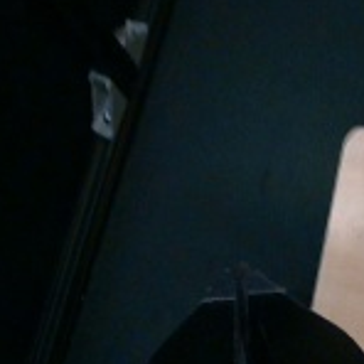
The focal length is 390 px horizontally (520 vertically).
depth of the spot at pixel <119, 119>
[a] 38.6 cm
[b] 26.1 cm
a
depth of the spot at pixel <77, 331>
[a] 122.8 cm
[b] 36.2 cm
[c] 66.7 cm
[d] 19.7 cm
b
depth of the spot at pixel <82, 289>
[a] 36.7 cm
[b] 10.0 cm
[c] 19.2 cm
a
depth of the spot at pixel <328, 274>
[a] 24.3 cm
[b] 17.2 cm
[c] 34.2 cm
b
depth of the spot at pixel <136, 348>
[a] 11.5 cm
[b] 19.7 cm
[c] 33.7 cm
c
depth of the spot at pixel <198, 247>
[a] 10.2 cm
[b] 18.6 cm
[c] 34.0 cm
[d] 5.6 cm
c
